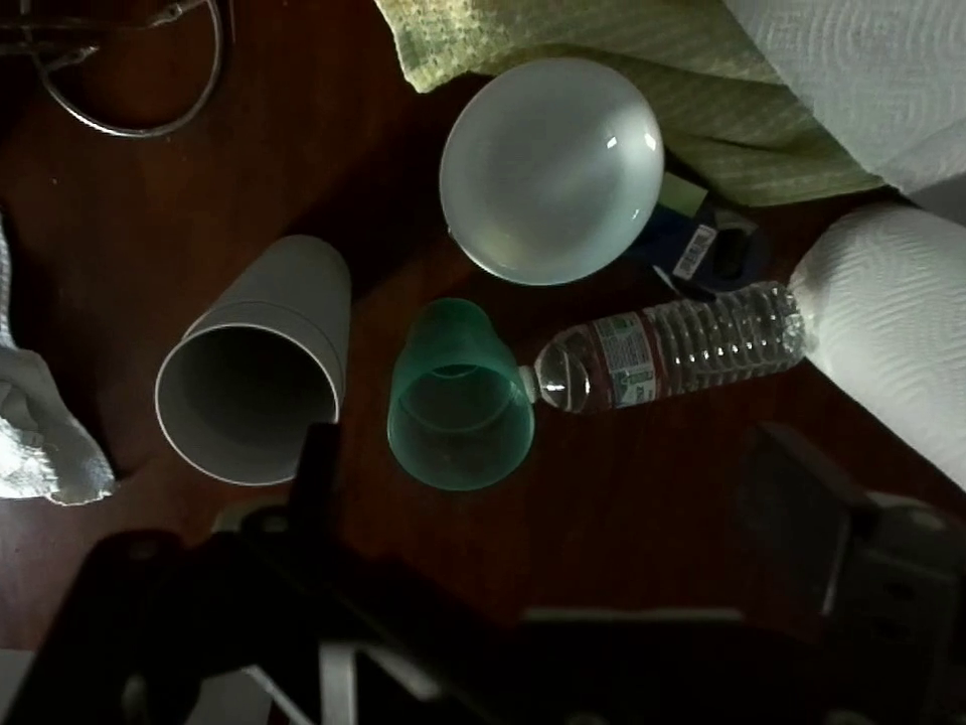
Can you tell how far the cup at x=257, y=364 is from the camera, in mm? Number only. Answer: 470
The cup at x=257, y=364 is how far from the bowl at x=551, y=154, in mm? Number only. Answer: 230
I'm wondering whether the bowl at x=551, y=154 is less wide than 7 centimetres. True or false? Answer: false
